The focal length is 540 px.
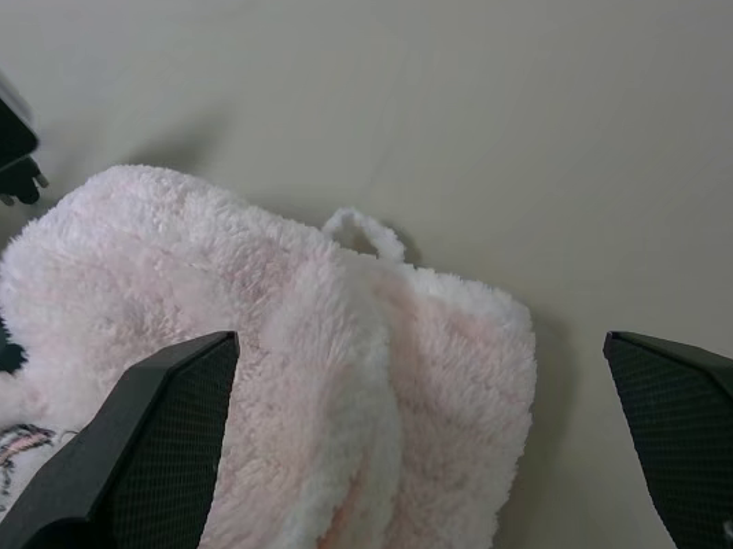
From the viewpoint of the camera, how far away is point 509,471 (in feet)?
0.414

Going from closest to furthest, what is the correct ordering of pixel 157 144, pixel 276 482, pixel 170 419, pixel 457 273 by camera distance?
pixel 170 419 < pixel 276 482 < pixel 457 273 < pixel 157 144

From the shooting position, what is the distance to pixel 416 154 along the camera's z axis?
195 mm

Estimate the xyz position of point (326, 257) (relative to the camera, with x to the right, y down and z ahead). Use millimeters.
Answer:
(-10, -4, 141)

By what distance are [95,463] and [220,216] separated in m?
0.090

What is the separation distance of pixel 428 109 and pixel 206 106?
99 millimetres

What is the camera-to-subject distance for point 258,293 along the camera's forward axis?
137mm

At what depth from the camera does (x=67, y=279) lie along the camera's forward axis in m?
0.141

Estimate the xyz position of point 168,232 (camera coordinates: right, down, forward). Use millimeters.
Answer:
(-52, -11, 143)

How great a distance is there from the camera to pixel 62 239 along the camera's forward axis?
14.5 centimetres

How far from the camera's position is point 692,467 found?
0.075 meters

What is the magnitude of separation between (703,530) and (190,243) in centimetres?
12.2

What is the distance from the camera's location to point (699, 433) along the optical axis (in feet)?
0.244

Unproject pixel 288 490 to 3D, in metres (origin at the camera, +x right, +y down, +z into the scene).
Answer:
(-0.016, 0.045, 0.112)

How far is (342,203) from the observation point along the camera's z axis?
0.625 feet

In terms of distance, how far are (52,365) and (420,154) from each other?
5.24 inches

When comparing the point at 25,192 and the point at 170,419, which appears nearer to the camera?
the point at 170,419

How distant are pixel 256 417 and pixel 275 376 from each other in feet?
0.034

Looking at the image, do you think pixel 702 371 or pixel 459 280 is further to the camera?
pixel 459 280

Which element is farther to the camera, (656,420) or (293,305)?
(293,305)

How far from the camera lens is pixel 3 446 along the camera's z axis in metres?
0.131

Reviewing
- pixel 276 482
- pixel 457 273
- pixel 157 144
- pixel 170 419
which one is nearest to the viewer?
pixel 170 419
